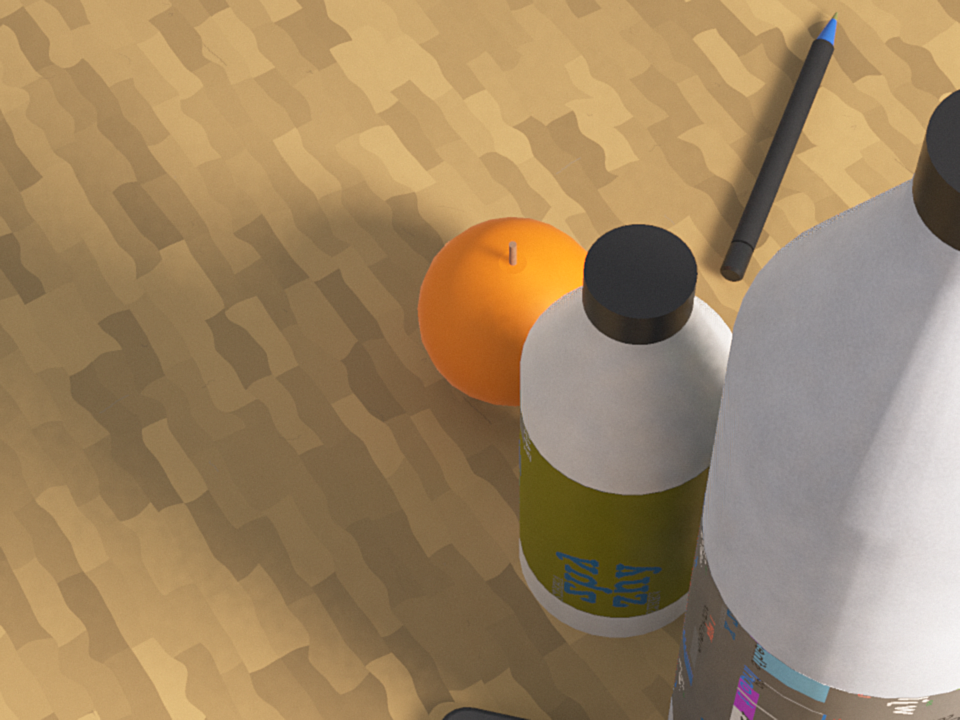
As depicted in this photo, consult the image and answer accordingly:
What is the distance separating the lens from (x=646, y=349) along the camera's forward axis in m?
0.557

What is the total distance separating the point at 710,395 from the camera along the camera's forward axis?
57.4 centimetres

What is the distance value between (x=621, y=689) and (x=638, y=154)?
212 millimetres

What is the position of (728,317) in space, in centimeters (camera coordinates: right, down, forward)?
(8.7, -1.5, 73.4)

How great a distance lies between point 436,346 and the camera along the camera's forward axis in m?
0.687

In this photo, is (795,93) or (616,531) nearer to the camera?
(616,531)

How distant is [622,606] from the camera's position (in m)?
0.651

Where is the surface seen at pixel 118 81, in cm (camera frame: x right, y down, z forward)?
(-13.7, -10.6, 79.4)

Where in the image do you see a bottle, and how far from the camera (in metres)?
[619,435], 0.570 metres

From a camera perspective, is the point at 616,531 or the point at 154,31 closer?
the point at 616,531

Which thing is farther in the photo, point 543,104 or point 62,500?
point 543,104

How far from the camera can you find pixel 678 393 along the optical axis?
56.6 centimetres

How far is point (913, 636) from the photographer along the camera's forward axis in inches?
18.26

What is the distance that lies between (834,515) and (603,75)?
388 millimetres

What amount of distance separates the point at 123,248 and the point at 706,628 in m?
0.308

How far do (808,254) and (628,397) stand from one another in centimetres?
13.2

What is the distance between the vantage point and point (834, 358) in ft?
1.381

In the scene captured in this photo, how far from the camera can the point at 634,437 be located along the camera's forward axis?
1.869 feet
